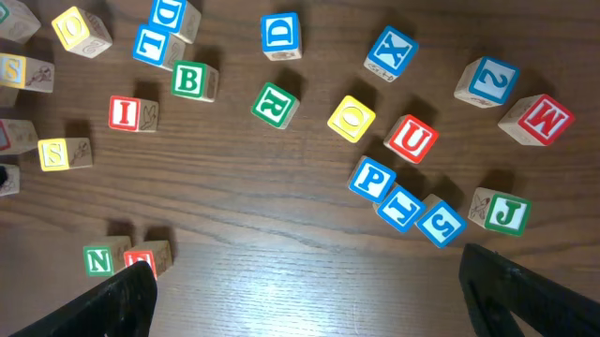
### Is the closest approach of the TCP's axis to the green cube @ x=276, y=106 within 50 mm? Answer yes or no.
Yes

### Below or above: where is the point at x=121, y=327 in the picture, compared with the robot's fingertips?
The point at x=121, y=327 appears below the robot's fingertips in the picture.

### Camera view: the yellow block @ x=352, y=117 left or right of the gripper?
I'm going with right.

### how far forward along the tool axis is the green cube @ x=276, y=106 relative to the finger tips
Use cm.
Estimated 18.3 cm.

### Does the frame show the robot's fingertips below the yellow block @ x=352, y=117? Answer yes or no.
Yes.

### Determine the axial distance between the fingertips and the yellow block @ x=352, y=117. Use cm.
Approx. 17.2 cm.

